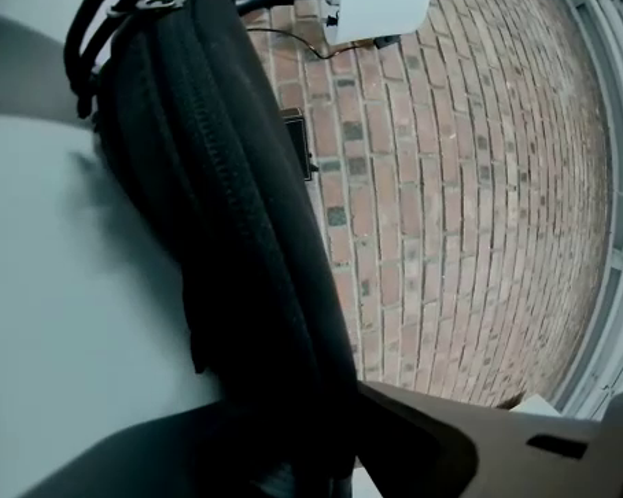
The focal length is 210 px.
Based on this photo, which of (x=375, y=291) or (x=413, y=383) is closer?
(x=375, y=291)

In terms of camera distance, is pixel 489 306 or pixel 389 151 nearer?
pixel 389 151

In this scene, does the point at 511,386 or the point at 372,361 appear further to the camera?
the point at 511,386

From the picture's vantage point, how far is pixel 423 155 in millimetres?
436

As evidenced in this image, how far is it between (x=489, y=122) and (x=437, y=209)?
0.312m

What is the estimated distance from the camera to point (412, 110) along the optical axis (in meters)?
0.417

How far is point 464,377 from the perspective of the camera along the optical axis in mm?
562

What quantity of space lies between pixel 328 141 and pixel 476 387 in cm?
102.2

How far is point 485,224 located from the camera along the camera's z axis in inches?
18.40

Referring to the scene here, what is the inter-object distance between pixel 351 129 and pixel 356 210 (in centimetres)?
17.7

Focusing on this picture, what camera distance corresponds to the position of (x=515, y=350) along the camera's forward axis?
1.833 feet

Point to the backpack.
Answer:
(216,207)

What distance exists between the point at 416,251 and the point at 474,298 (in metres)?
0.268

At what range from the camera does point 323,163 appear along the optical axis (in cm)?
43.3

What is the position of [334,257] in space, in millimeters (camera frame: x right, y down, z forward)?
(51, 18, 467)

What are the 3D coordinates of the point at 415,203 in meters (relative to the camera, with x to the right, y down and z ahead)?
(0.239, -0.112, 0.453)

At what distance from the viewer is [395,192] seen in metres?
0.448

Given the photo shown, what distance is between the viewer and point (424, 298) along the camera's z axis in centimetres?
49.5
